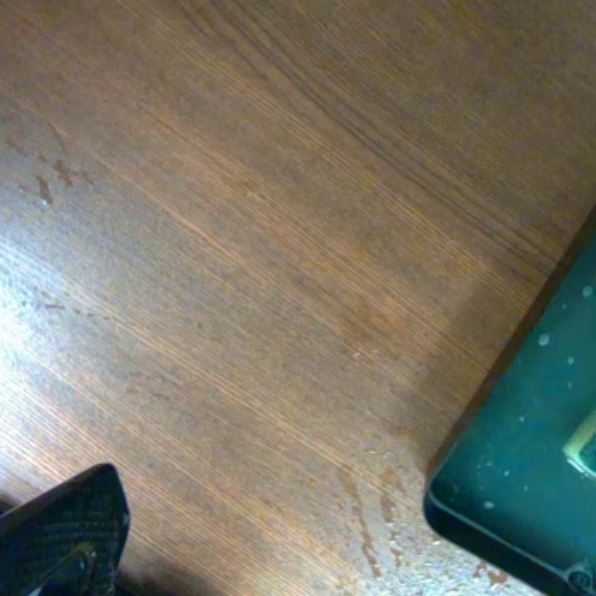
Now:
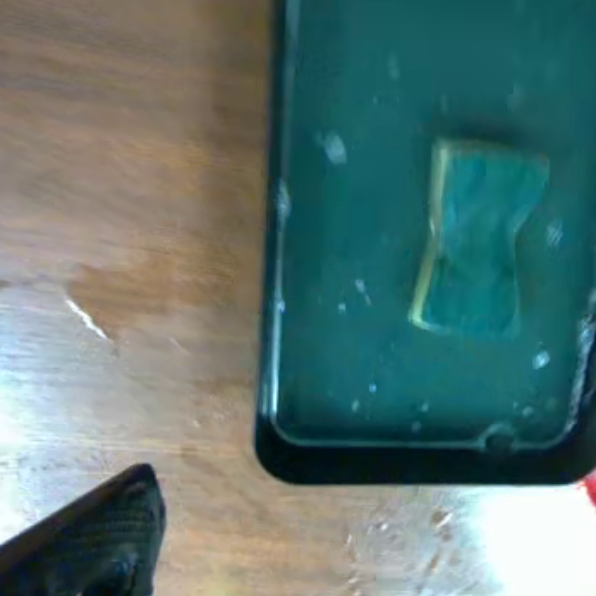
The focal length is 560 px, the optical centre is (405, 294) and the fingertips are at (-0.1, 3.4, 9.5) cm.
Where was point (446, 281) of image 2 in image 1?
out of view
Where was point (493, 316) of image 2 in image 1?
out of view
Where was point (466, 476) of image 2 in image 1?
[551, 592]
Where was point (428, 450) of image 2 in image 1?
[525, 559]
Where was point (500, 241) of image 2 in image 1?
out of view
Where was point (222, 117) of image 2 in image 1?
[512, 253]
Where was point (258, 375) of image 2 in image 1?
[443, 444]
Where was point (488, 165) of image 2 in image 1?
out of view
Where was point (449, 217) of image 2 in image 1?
out of view
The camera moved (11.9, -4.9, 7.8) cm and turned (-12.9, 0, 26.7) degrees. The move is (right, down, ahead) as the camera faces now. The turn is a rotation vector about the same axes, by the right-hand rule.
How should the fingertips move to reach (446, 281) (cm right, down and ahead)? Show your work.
Same point in image 1: out of view, so can't triangulate
Depth by eye ≈ 28.4 cm
Right of the camera = (x − centre x) × depth / focal length = (446 − 405) × 28.4 / 560 = 2.1 cm
Down from the camera = (y − centre y) × depth / focal length = (281 − 294) × 28.4 / 560 = -0.7 cm
Offset = (right, down, depth) − fingertips = (2.1, -0.7, 28.4) − (-0.1, 3.4, 9.5) = (2.2, -4.1, 18.9) cm
Would the fingertips close on that exact spot? no
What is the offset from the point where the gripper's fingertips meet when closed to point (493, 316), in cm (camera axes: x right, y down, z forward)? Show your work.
Same point in image 1: out of view, so can't triangulate
Depth by eye ≈ 28.9 cm
Right of the camera = (x − centre x) × depth / focal length = (493 − 405) × 28.9 / 560 = 4.5 cm
Down from the camera = (y − centre y) × depth / focal length = (316 − 294) × 28.9 / 560 = 1.1 cm
Offset = (right, down, depth) − fingertips = (4.5, 1.1, 28.9) − (-0.1, 3.4, 9.5) = (4.6, -2.3, 19.4) cm
Would the fingertips close on that exact spot? no
